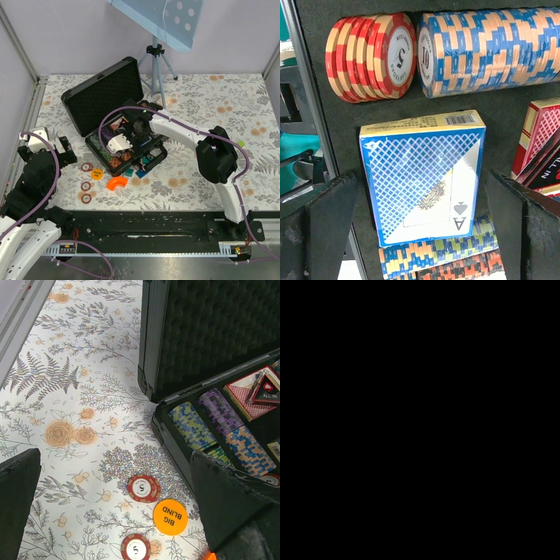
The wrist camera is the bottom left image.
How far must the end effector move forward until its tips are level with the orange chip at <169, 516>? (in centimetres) approx. 4.3 cm
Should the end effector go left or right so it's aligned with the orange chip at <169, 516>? right
